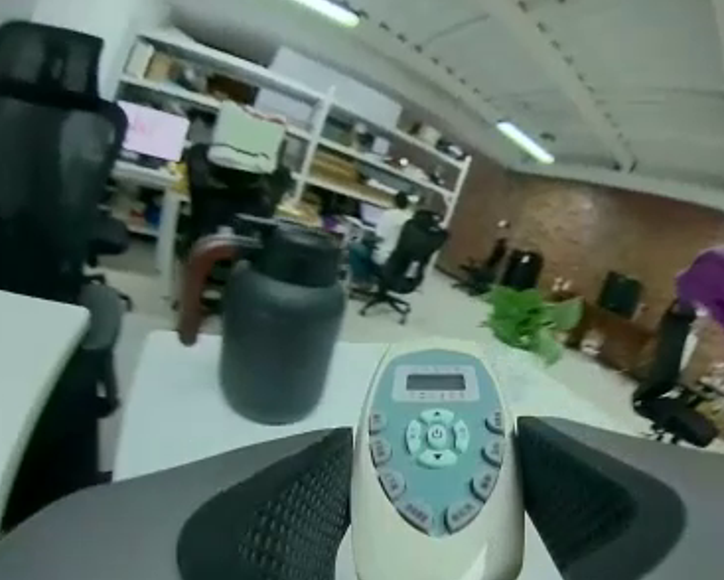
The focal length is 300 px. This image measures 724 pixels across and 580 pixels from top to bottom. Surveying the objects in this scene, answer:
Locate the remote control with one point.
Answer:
[438,468]

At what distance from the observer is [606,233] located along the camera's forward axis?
3310 mm

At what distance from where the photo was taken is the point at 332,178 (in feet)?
10.188

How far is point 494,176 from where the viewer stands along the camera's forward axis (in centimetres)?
520.8

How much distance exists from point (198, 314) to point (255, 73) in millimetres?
3056

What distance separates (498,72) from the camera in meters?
2.655

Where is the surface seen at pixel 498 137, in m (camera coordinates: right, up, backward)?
(2.123, 2.530, -4.167)

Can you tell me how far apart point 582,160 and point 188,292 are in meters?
5.353

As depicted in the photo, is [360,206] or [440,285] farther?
[440,285]

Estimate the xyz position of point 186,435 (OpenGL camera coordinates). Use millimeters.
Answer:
(-191, -151, -296)

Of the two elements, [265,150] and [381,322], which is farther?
[381,322]

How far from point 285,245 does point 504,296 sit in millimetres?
472

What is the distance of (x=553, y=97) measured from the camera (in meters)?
2.593

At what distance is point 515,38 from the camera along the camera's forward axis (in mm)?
1779

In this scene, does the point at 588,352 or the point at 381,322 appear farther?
the point at 588,352

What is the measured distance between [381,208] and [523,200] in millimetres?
2994

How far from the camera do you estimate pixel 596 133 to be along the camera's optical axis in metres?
2.545

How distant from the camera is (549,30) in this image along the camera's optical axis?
164.2 centimetres
